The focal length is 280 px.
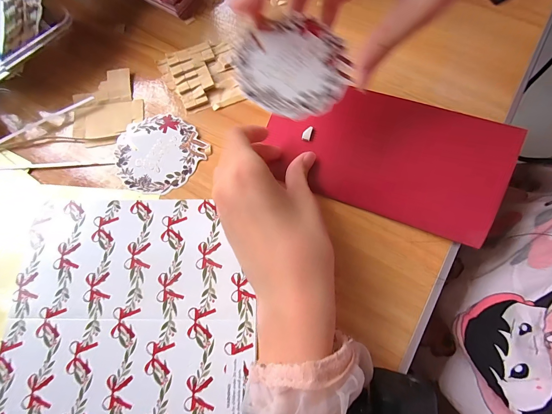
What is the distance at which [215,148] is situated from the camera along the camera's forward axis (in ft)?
0.755

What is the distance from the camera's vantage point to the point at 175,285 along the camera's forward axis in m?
0.198

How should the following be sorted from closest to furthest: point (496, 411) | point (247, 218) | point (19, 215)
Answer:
point (247, 218) → point (496, 411) → point (19, 215)

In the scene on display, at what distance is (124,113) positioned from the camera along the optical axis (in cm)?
24.2

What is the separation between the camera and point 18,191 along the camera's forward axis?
22.3 cm

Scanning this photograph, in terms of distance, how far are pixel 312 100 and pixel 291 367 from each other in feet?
0.455

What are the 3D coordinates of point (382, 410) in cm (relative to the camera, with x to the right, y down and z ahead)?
(5.1, 9.8, 13.6)

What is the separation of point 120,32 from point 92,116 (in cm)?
9.5

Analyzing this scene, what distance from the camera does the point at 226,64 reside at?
251 mm

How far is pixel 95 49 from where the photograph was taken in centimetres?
27.1

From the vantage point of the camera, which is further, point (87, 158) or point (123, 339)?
point (87, 158)

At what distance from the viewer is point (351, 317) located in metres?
0.189

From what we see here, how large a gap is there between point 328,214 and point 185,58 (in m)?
0.188

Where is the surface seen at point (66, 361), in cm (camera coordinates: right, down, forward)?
(-13.8, 10.2, 18.5)

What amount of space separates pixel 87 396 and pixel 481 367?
0.829 ft

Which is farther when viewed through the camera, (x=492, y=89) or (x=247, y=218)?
(x=492, y=89)

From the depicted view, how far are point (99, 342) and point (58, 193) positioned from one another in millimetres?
119

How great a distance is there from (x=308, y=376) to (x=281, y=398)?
0.015m

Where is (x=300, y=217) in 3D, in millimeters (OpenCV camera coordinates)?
(14, 6, 156)

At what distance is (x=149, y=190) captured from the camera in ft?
0.722

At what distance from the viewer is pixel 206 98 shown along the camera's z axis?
0.241 m

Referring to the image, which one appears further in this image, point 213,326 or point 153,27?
point 153,27

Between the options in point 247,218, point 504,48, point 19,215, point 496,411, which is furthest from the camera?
point 504,48
